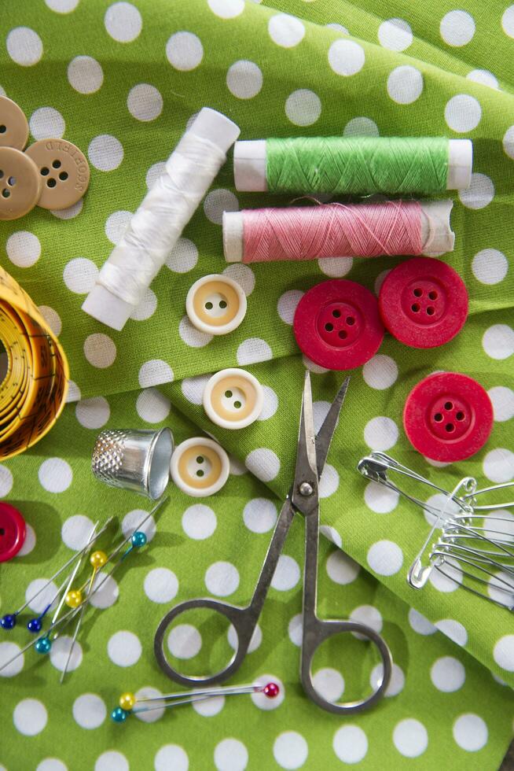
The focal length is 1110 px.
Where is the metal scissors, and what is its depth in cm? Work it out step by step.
Pixel: (312, 622)
Opposite edges: (307, 695), (347, 379)
Size in the image = sqrt((347 - 307)**2 + (695 - 379)**2) = 319 px
Actual size ~ 9.2 cm
Depth = focal length * actual size / size in the image = 1110 * 9.2 / 319 = 32.0 cm
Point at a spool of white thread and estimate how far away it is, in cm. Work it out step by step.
Pixel: (259, 184)
Opposite edges: (233, 165), (471, 163)
Size in the image = sqrt((471 - 233)**2 + (165 - 163)**2) = 238 px
Actual size ~ 6.6 cm
Depth = focal length * actual size / size in the image = 1110 * 6.6 / 238 = 30.8 cm
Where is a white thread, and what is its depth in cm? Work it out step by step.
Pixel: (164, 212)
Opposite edges: (100, 320), (224, 116)
Size in the image = sqrt((224 - 100)**2 + (320 - 116)**2) = 239 px
Actual size ~ 6.6 cm
Depth = focal length * actual size / size in the image = 1110 * 6.6 / 239 = 30.7 cm
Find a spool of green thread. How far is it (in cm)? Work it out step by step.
Pixel: (354, 165)
Opposite edges: (234, 165), (470, 163)
Size in the image = sqrt((470 - 234)**2 + (165 - 163)**2) = 236 px
Actual size ~ 6.5 cm
Depth = focal length * actual size / size in the image = 1110 * 6.5 / 236 = 30.6 cm
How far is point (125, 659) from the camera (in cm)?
33.4
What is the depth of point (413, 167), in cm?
30.5
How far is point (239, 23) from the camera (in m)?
0.309
